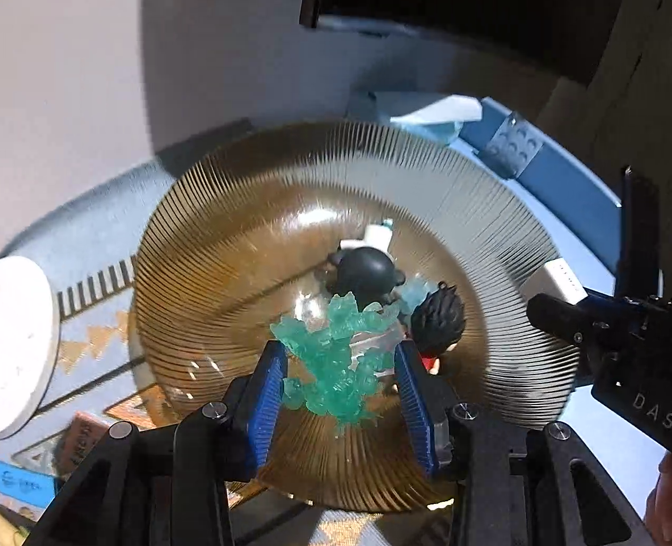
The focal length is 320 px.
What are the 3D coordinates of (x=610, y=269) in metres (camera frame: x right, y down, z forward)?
(0.378, -0.002, 0.327)

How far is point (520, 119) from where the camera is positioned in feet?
1.13

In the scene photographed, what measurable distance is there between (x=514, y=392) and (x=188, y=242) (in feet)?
0.72

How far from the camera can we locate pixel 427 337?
0.591 feet

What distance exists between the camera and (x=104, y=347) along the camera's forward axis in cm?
17.6

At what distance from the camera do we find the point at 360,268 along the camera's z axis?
210mm

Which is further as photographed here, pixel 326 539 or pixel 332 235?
pixel 332 235

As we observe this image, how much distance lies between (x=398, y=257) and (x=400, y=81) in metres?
0.28

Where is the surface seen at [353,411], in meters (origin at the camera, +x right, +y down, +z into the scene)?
(0.007, 0.055, 0.119)

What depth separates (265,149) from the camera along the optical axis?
0.22 meters

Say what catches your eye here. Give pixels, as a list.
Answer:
- amber ribbed glass plate (236, 256)

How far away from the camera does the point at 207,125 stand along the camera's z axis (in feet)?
0.89

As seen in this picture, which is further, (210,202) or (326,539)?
(210,202)

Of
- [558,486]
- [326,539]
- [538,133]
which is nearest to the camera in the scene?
[558,486]

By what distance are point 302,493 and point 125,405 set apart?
0.13 meters

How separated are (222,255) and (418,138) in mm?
184

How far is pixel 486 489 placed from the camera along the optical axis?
49 mm

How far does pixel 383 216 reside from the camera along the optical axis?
285 millimetres
